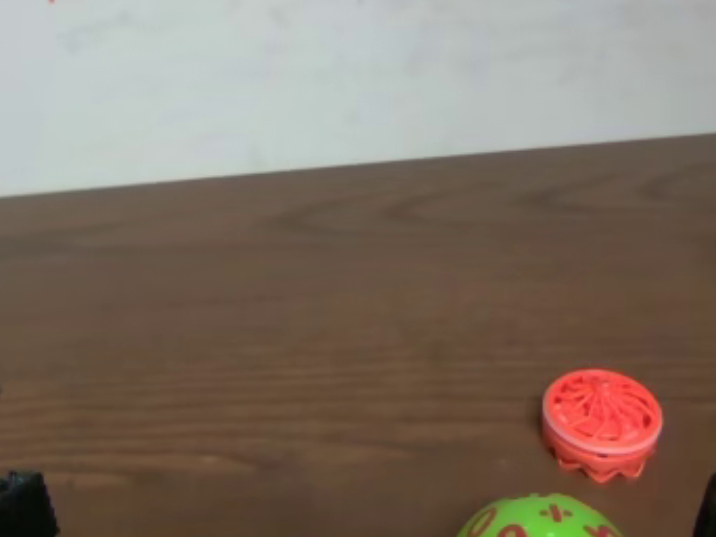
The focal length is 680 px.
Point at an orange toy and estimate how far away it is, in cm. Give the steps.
Pixel: (600, 410)
Edges: (543, 426), (660, 426)
Size in pixels = 660 - 543 = 117 px
Physical size ≈ 5.0 cm
Distance = focal length * physical size / size in pixels = 680 * 5.0 / 117 = 29.1 cm
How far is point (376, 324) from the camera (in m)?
0.411
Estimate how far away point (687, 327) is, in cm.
38.7
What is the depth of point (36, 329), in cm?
43.4
